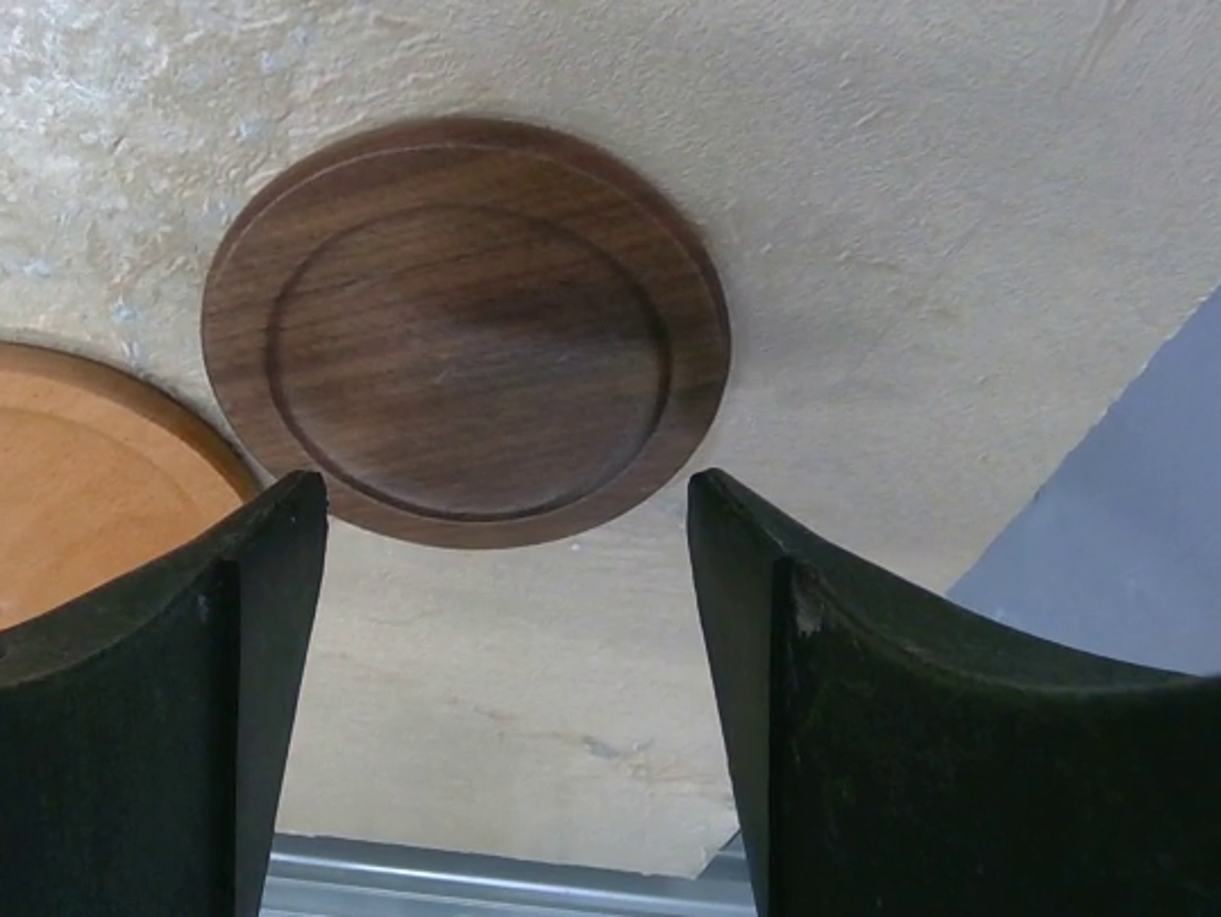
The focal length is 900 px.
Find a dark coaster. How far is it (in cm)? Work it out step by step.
Location: (464, 321)
Endpoints: (203, 332), (729, 332)
Apparent span = 729 - 203 = 526 px
Actual span ≈ 8.7 cm
Distance from the camera = focal length × actual span / apparent span = 900 × 8.7 / 526 = 14.9 cm
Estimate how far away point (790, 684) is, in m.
0.095
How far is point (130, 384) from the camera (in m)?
0.162
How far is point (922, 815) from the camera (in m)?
0.066
